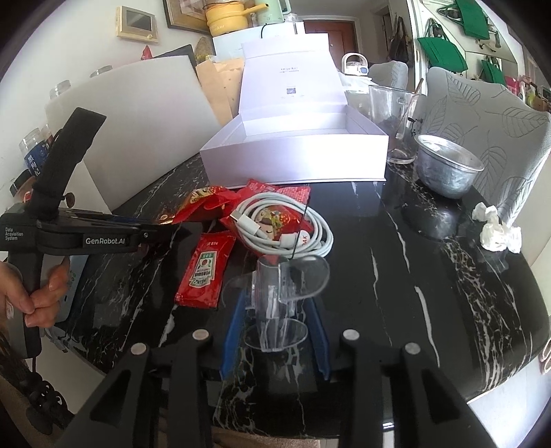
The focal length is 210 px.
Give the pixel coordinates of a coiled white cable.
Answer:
(286,224)

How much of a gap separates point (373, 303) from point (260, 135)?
0.389 meters

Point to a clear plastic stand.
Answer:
[279, 296]

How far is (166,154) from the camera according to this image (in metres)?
0.347

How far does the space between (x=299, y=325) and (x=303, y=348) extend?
0.62 inches

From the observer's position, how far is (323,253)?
0.157 metres

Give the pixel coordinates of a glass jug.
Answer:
[393, 110]

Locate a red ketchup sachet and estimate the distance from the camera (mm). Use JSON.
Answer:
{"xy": [205, 272], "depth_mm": 160}

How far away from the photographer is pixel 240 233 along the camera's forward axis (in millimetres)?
153

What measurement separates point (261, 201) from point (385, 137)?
0.159 meters

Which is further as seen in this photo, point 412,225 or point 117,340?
point 412,225

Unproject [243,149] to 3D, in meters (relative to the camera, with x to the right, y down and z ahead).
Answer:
(-0.034, -0.101, 0.222)

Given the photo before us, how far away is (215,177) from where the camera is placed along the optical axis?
0.826ft

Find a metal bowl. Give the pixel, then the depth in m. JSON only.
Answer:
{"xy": [448, 169], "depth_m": 0.160}

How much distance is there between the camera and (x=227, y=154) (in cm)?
22.8

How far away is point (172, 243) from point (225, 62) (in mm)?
464

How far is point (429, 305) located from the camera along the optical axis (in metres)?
0.115

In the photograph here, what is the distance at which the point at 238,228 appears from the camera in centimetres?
15.3

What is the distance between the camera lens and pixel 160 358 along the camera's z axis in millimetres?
65

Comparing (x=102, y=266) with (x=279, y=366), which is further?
(x=102, y=266)

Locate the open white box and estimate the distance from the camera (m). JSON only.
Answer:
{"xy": [296, 155], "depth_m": 0.223}

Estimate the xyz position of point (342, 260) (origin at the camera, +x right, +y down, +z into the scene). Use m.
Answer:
(0.053, 0.017, 0.159)

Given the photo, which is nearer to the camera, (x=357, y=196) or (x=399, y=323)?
(x=399, y=323)
